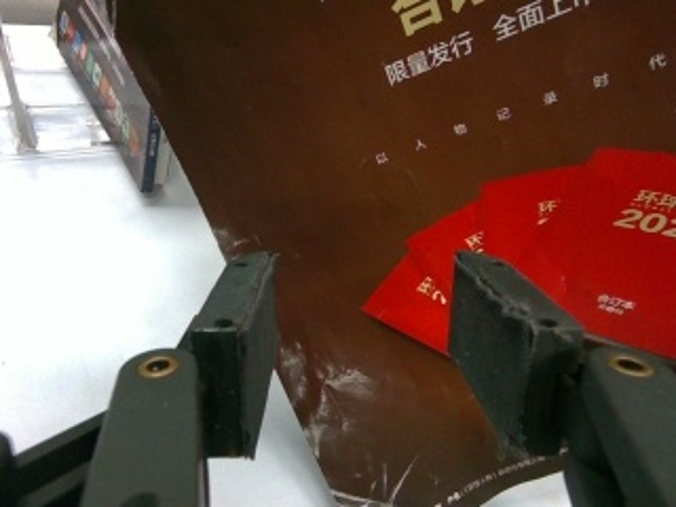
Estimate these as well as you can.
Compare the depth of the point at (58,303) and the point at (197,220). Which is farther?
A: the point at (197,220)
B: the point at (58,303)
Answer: A
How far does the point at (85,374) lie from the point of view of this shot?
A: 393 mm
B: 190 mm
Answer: B
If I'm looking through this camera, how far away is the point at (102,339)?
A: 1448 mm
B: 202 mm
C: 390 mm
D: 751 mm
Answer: B
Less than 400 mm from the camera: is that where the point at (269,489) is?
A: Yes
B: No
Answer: A
